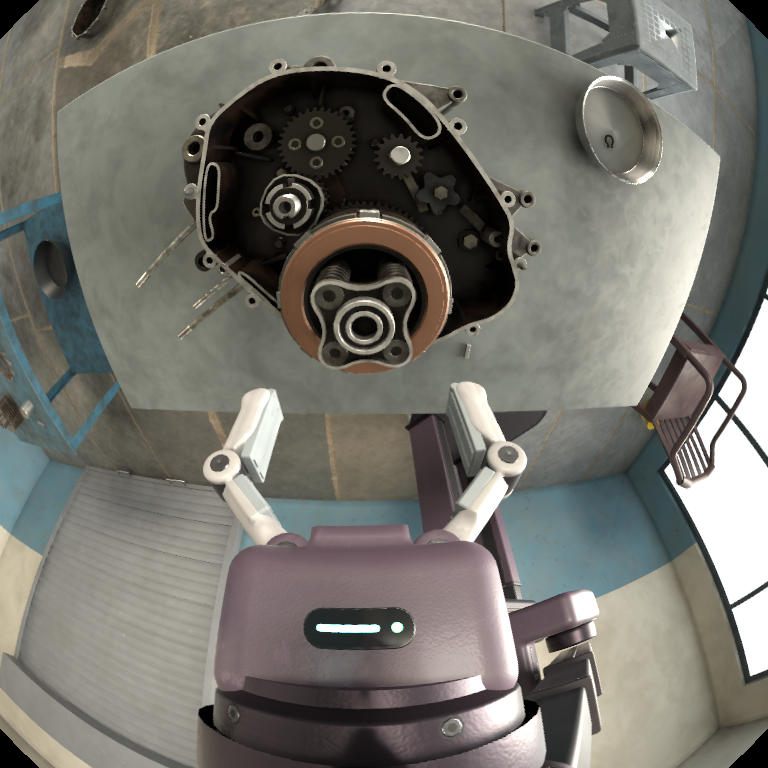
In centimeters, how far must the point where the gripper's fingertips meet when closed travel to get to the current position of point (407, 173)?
15.3

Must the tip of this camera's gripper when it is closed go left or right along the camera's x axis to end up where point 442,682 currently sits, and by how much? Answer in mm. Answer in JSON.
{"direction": "right", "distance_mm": 17}

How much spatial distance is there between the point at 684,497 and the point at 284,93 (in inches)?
119.74

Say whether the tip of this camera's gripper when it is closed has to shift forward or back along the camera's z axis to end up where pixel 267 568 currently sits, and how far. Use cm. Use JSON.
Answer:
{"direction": "back", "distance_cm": 7.0}

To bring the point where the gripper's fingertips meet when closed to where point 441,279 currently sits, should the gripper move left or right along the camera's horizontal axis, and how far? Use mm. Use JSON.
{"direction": "right", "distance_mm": 44}

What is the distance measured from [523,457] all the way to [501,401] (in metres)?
0.46

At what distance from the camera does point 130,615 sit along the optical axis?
43.01 inches

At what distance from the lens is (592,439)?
1854mm

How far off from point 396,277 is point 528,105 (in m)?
0.34

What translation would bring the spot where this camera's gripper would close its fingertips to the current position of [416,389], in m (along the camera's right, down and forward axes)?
(0.060, 0.002, 0.373)

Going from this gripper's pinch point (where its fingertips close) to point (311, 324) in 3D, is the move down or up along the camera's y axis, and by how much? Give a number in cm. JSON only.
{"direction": "up", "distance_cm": 4.6}

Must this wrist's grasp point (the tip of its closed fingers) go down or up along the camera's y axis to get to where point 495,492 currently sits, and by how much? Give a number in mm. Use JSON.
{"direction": "down", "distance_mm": 23}

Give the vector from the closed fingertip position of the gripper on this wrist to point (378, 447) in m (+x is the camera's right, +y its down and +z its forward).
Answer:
(-0.023, 0.352, 1.615)

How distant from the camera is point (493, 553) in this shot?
3.282 feet

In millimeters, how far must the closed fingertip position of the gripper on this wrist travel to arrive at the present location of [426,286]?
101

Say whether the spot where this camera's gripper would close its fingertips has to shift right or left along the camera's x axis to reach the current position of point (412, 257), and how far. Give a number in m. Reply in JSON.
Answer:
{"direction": "right", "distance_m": 0.025}

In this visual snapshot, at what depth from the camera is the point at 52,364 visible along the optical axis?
1226 millimetres

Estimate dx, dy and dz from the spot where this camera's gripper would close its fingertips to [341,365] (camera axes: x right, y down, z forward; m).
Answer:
(-0.017, -0.018, 0.064)

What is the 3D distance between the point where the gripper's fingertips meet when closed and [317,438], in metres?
1.62

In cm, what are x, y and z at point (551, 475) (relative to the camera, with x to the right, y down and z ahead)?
(128.4, 70.2, 207.7)
